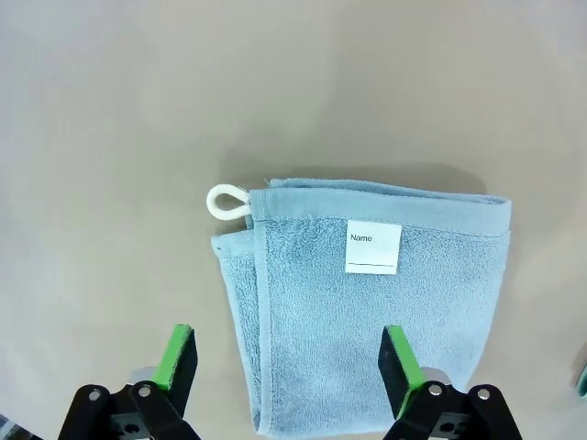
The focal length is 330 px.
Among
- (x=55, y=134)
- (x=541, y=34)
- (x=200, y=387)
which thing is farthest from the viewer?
(x=200, y=387)

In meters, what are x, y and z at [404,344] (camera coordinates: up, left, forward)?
(-0.044, -0.041, 0.114)

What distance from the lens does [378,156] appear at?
193 millimetres

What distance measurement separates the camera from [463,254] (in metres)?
0.187

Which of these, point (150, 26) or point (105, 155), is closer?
point (150, 26)

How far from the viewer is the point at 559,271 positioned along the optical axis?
20.4cm

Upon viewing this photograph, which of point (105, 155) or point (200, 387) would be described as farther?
point (200, 387)

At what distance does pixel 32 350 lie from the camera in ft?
0.913

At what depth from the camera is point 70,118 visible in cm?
19.9

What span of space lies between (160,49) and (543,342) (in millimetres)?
379

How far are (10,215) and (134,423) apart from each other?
27.6cm

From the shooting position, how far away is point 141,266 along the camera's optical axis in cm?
22.8

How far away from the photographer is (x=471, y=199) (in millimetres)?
181

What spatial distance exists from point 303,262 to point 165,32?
0.173 meters

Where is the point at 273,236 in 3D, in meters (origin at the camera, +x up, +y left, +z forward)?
(-0.005, 0.013, 0.194)

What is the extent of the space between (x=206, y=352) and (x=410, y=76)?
9.67 inches

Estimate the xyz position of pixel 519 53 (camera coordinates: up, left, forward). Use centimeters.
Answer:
(11.5, -14.9, 16.3)

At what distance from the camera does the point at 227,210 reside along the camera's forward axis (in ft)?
0.690

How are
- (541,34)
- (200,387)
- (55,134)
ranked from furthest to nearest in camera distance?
(200,387)
(55,134)
(541,34)

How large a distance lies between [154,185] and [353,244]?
135mm

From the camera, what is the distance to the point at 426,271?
192mm

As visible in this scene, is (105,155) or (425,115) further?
(105,155)

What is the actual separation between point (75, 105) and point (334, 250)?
21.2 cm
